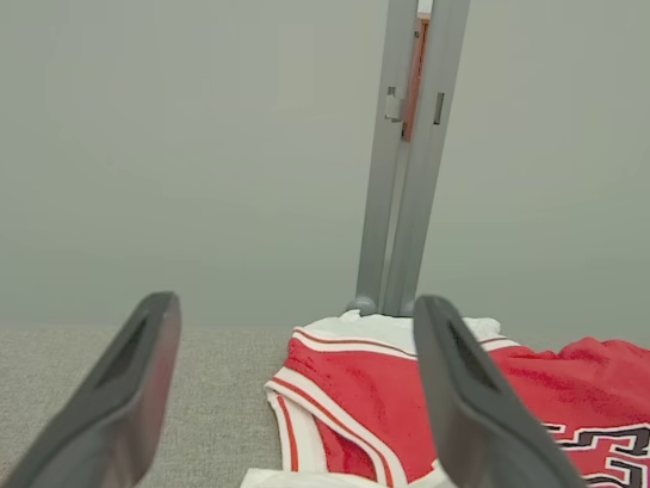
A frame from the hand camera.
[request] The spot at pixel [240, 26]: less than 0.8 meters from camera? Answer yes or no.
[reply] Yes.
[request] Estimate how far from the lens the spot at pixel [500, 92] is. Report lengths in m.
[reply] 0.677 meters.
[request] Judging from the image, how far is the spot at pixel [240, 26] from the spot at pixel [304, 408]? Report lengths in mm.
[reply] 444 millimeters.
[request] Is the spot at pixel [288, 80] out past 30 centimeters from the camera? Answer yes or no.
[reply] Yes.
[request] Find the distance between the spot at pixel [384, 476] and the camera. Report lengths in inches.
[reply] 10.7 inches.
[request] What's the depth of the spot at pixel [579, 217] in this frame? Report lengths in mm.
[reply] 750 millimeters.
